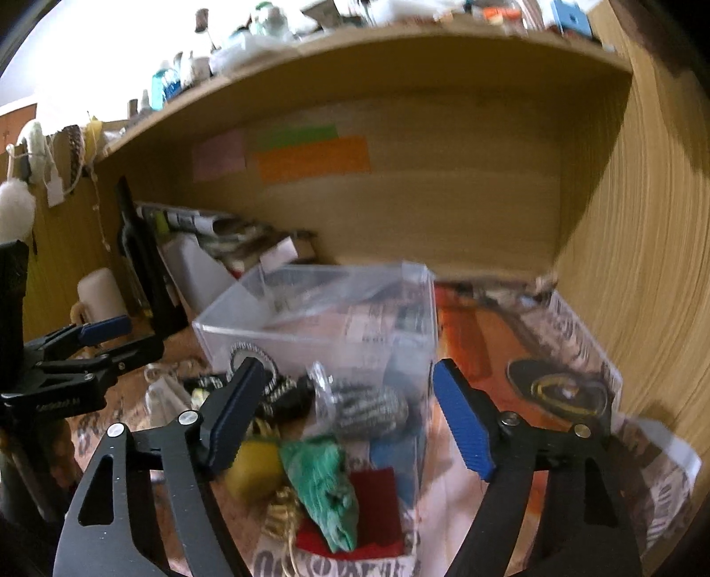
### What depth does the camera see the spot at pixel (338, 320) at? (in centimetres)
Roughly 39.8 cm

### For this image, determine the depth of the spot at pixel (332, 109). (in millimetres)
Roughly 369 mm

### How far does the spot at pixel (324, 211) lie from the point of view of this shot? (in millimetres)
Roughly 464 mm

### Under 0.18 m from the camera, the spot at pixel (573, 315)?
Nope

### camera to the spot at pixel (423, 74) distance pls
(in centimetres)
Roughly 24.0 cm

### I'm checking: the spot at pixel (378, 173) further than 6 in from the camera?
Yep

